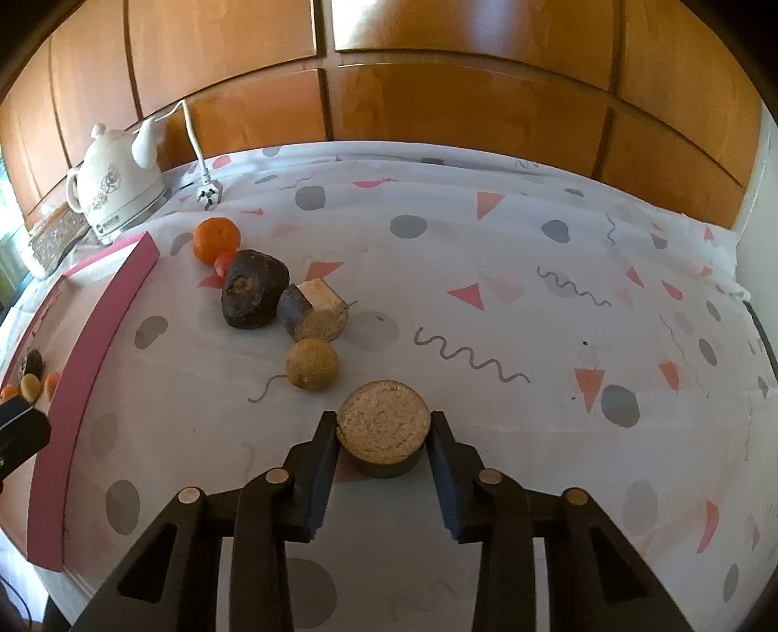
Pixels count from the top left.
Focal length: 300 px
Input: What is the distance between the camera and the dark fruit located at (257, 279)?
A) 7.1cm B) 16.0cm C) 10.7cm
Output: B)
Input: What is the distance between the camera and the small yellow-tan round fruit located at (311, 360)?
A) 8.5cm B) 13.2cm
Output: B)
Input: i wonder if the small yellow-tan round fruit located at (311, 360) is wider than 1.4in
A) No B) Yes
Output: A)
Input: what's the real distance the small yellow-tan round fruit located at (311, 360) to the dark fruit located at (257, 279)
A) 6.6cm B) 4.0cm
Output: A)
